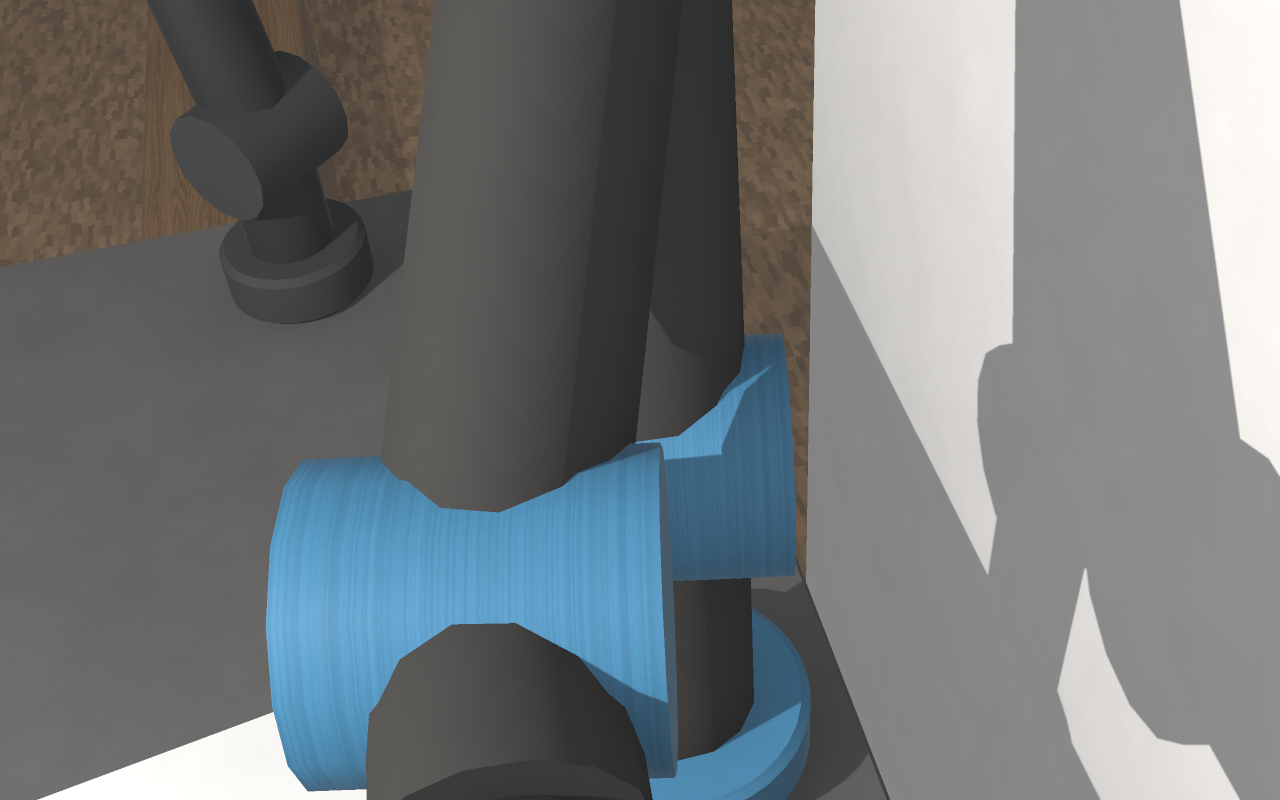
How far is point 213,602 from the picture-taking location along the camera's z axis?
0.756 meters

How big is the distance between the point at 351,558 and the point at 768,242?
167.7cm

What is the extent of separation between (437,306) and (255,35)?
483mm

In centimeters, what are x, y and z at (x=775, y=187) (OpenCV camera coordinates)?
(19.0, -29.8, 209.5)

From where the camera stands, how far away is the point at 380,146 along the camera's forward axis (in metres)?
2.232

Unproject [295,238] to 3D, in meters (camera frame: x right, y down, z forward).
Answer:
(-0.203, -0.095, 0.880)

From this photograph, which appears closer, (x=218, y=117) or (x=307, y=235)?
(x=218, y=117)

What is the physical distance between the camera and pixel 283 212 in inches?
34.06

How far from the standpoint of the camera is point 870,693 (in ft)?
4.040

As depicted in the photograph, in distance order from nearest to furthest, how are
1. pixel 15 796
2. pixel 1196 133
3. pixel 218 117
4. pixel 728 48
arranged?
pixel 728 48, pixel 1196 133, pixel 15 796, pixel 218 117

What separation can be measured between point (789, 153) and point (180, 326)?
1.370m

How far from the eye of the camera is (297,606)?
1.202 ft

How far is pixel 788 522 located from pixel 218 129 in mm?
449

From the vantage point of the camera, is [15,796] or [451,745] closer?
[451,745]

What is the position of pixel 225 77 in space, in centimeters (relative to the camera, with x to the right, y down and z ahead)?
(-22.4, -17.4, 80.7)

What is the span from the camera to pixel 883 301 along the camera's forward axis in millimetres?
962

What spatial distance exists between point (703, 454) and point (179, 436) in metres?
0.438

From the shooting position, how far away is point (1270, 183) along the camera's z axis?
1.611ft

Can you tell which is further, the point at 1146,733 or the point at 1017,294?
the point at 1017,294

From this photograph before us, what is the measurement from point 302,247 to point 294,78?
0.101 metres

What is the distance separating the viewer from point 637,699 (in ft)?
1.195

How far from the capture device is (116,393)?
0.871 meters

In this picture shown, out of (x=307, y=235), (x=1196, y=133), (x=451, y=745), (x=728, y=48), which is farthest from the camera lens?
(x=307, y=235)
